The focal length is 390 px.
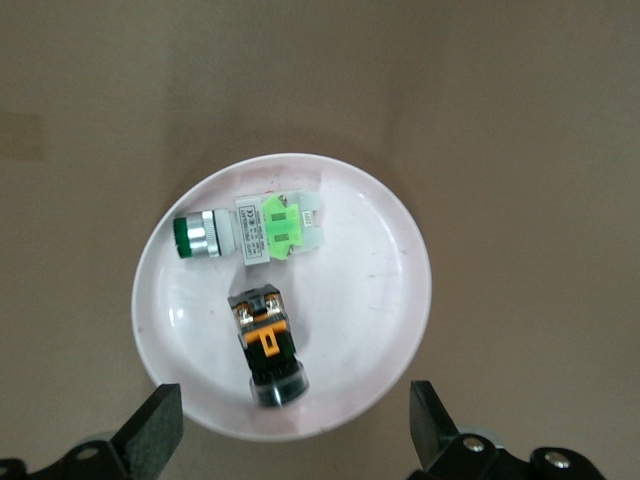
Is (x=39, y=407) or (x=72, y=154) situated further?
(x=39, y=407)

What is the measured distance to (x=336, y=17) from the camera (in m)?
0.229

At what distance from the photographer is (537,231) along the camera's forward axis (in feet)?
0.969

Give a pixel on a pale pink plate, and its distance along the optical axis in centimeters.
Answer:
(370,280), 26.6 centimeters

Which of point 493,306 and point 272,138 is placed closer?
point 272,138

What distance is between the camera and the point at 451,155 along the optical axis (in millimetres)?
265

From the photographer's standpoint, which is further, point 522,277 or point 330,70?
point 522,277

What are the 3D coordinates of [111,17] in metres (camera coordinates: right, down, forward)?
(-0.111, -0.119, 0.202)

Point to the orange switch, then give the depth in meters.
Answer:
[265,340], 0.221 meters

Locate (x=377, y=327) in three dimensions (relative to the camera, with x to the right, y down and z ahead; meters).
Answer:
(0.039, 0.059, 0.276)

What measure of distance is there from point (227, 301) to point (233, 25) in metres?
0.162

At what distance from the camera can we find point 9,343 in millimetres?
220

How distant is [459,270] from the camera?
28.5 centimetres

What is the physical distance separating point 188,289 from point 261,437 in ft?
0.362

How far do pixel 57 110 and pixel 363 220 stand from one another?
18.4cm

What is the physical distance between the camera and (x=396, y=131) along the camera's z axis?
0.828 ft

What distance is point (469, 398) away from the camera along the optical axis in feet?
1.023

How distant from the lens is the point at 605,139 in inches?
11.57

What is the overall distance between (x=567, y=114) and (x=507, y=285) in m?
0.133
